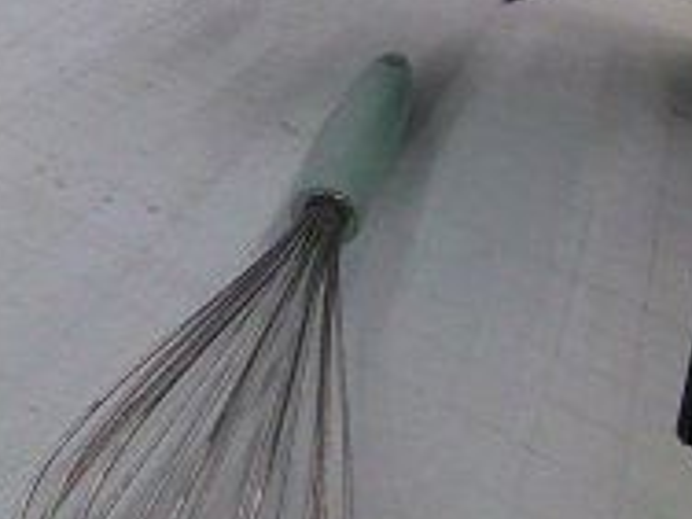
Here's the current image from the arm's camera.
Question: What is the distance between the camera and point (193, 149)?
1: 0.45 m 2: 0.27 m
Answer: 2: 0.27 m

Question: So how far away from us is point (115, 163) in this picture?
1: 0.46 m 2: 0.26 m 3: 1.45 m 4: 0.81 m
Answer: 2: 0.26 m

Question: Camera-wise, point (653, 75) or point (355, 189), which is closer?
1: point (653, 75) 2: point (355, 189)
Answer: 2: point (355, 189)

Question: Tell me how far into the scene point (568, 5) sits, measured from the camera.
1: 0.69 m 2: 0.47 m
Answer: 2: 0.47 m

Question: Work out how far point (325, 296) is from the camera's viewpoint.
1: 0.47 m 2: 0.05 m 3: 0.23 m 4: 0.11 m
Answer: 3: 0.23 m

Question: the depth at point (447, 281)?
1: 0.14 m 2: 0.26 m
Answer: 2: 0.26 m

